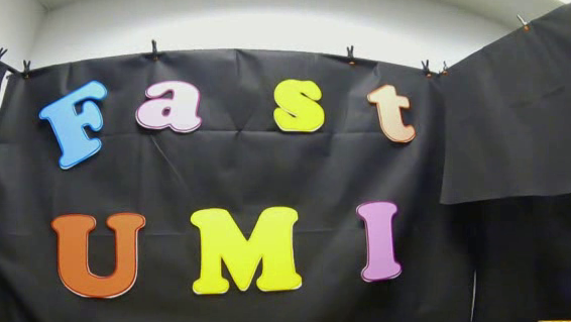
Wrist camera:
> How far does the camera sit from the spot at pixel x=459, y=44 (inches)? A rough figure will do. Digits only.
57
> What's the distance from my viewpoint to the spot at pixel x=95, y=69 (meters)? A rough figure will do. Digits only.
1.02
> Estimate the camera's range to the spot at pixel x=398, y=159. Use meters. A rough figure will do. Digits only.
1.12
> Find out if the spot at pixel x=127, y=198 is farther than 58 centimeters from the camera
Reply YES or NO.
YES
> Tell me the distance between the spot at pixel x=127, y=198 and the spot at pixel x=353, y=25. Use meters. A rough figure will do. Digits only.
1.37
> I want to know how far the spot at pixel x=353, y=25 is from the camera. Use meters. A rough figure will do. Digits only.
1.49
